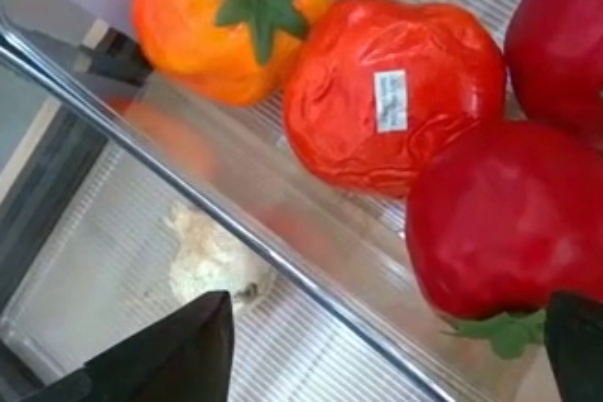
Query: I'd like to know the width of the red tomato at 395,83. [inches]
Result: Roughly 3 in.
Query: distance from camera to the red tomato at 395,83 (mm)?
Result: Roughly 197 mm.
